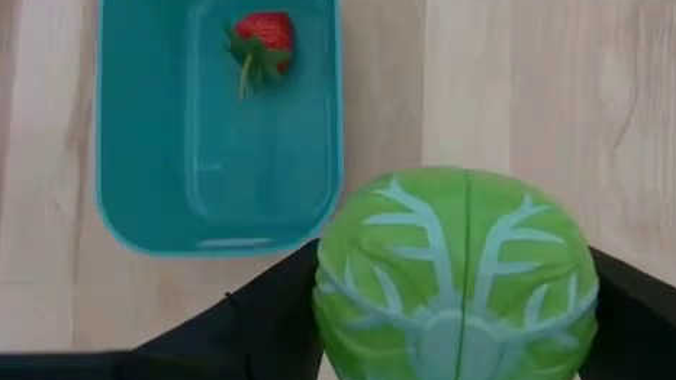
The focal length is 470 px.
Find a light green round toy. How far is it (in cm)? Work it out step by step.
Location: (456, 290)
Edges: (314, 300), (595, 300)
Size in pixels = 595 - 314 = 281 px
Physical size ≈ 4.9 cm
Depth = focal length · physical size / size in pixels = 470 · 4.9 / 281 = 8.2 cm
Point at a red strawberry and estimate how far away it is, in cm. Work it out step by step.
Location: (258, 45)
Edges: (252, 13), (271, 79)
Size in pixels = √((271 - 252)² + (79 - 13)²) = 69 px
Physical size ≈ 3.4 cm
Depth = focal length · physical size / size in pixels = 470 · 3.4 / 69 = 23.2 cm
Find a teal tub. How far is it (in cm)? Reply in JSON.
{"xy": [221, 164], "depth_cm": 26.4}
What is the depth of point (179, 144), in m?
0.255
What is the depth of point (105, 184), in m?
0.205
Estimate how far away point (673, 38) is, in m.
0.260
